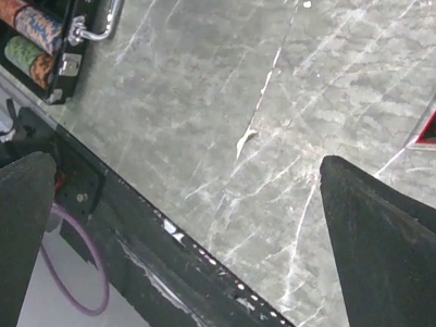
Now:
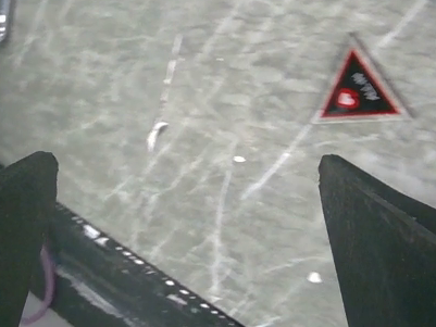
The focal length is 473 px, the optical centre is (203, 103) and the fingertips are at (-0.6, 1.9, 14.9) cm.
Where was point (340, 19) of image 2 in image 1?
out of view
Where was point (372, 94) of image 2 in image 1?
out of view
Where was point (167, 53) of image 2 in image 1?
[266, 64]
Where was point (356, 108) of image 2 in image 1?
out of view
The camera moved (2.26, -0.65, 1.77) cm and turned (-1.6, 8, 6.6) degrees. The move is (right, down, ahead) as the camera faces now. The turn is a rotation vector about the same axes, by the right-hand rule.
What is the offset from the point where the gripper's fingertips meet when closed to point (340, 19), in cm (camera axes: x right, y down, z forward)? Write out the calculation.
Same point in image 1: out of view, so can't triangulate
Estimated depth: about 33.0 cm
Right of the camera = (x - centre x) * depth / focal length = (340 - 203) * 33.0 / 473 = 9.6 cm
Down from the camera = (y - centre y) * depth / focal length = (19 - 103) * 33.0 / 473 = -5.9 cm
From the fingertips = (right, down, depth) - fingertips = (9.6, -5.9, 33.0) - (-0.6, 1.9, 14.9) = (10.2, -7.8, 18.1) cm
Between the fingers? no
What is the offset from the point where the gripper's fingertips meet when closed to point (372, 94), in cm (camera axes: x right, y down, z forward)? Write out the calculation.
Same point in image 1: out of view, so can't triangulate
Estimated depth: about 32.2 cm
Right of the camera = (x - centre x) * depth / focal length = (372 - 203) * 32.2 / 473 = 11.5 cm
Down from the camera = (y - centre y) * depth / focal length = (94 - 103) * 32.2 / 473 = -0.6 cm
From the fingertips = (right, down, depth) - fingertips = (11.5, -0.6, 32.2) - (-0.6, 1.9, 14.9) = (12.1, -2.5, 17.3) cm
Between the fingers? no
